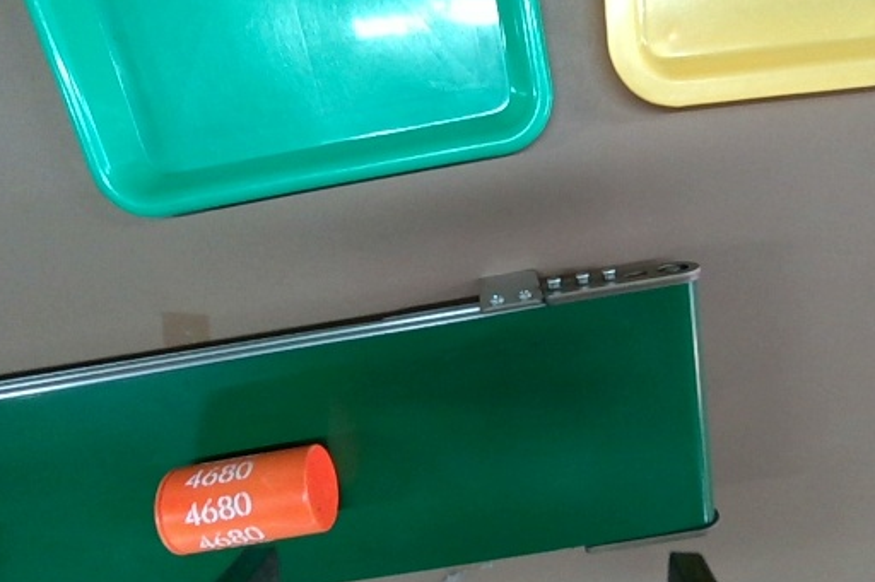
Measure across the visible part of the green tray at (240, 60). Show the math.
True size ≈ 25.5 cm
Edge pixels: (52, 65), (547, 65)
Size in the image = 547 - 52 = 495 px
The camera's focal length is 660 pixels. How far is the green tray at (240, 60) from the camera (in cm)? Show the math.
Depth = focal length × true size / size in the image = 660 × 25.5 / 495 = 34.0 cm
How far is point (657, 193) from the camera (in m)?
0.39
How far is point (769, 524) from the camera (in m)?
0.47
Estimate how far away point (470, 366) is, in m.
0.35
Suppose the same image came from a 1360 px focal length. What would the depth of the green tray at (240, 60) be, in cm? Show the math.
Depth = focal length × true size / size in the image = 1360 × 25.5 / 495 = 70.1 cm
